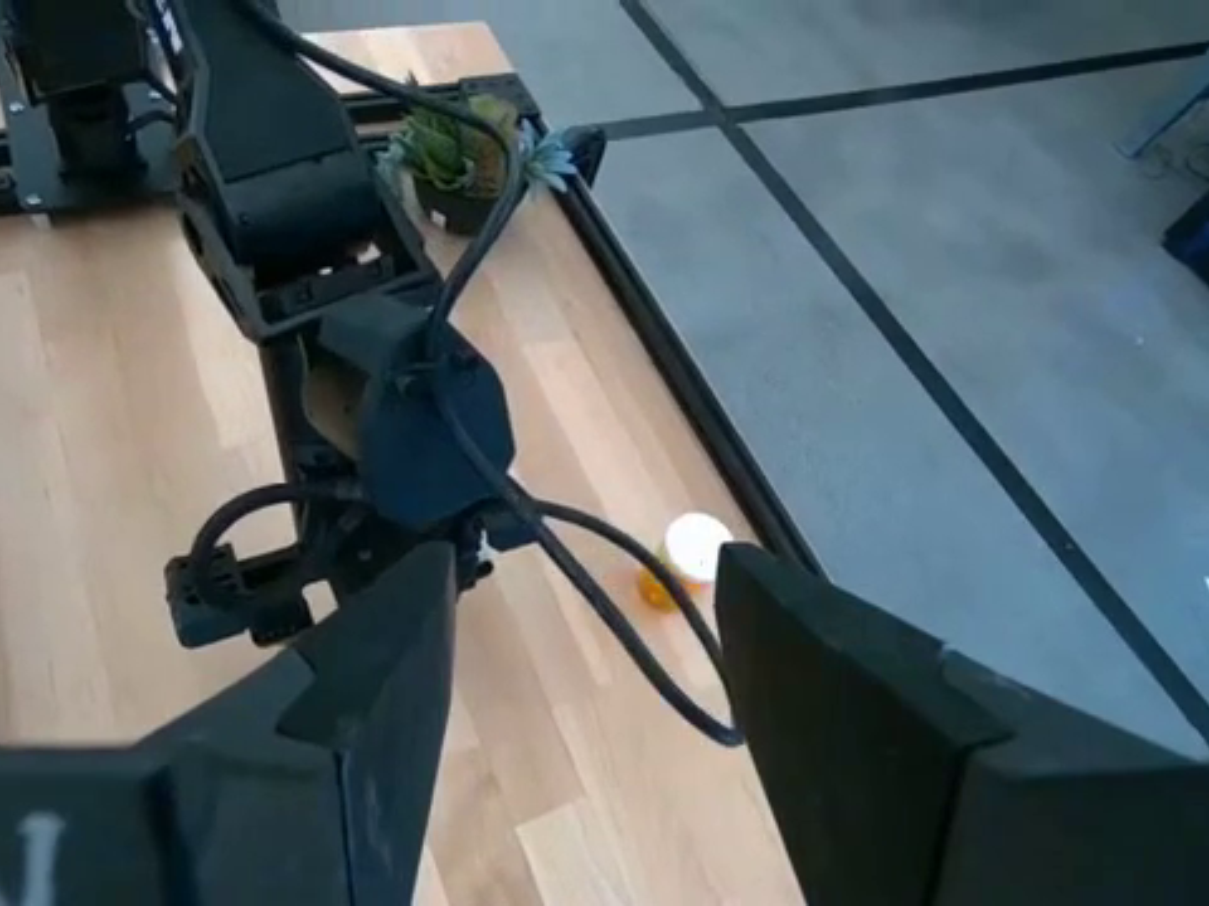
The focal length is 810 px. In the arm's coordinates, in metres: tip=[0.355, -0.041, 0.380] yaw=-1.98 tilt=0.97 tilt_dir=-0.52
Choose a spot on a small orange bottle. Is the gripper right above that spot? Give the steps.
Small orange bottle: at (696, 537)
Spot straight below the gripper: (403, 892)
Error right in the picture ≈ 0.163 m
Error up in the picture ≈ 0.192 m
Picture right, in the arm's axes = (cos(yaw), sin(yaw)) = (cos(-1.98), sin(-1.98)) = (-0.398, -0.917)
Picture up, in the arm's axes = (-sin(yaw), cos(yaw)) = (0.917, -0.398)
Move = error right × picture right + error up × picture up = 0.163 × (-0.398, -0.917) + 0.192 × (0.917, -0.398) = (0.111, -0.226) m
New position = tip + move = (0.355, -0.041) + (0.111, -0.226) = (0.466, -0.267) m
Distance to move = √(0.111² + (-0.226)²) = 0.252 m
Lined up (within 0.02 m)? 0.252 ≥ 0.02, so no
